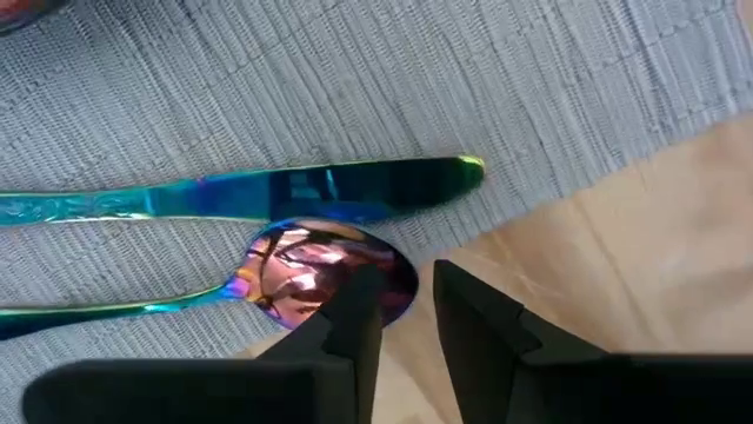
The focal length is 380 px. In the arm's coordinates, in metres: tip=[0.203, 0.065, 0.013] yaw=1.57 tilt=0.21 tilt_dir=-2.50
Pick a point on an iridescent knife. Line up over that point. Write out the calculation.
Iridescent knife: at (294, 187)
Where the gripper would land: (414, 260)
Error right in the image: about -0.039 m
Error up in the image: about 0.023 m
Image right, in the arm's axes = (cos(yaw), sin(yaw)) = (cos(1.57), sin(1.57)) = (0.001, 1.000)
Image up, in the arm's axes = (-sin(yaw), cos(yaw)) = (-1.000, 0.001)
Move = error right * image right + error up * image up = -0.039 * (0.001, 1.000) + 0.023 * (-1.000, 0.001) = (-0.023, -0.039) m
New position = tip + move = (0.203, 0.065) + (-0.023, -0.039) = (0.180, 0.026) m
Length of the move = sqrt((-0.023)^2 + (-0.039)^2) = 0.045 m
Already lined up (within 0.02 m)? 0.045 >= 0.02, so no
